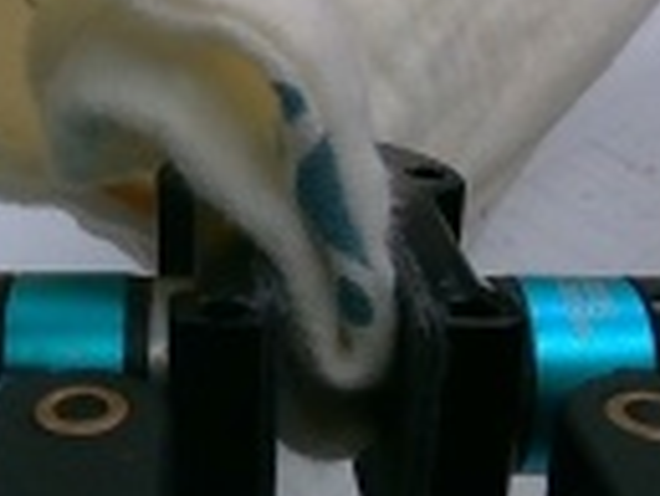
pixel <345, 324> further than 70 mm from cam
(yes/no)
yes
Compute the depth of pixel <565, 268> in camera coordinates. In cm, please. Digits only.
35.9
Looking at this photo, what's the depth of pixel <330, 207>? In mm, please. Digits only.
92
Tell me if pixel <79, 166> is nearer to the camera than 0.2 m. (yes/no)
yes
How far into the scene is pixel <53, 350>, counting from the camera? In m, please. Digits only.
0.082
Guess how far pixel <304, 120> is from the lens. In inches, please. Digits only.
3.6
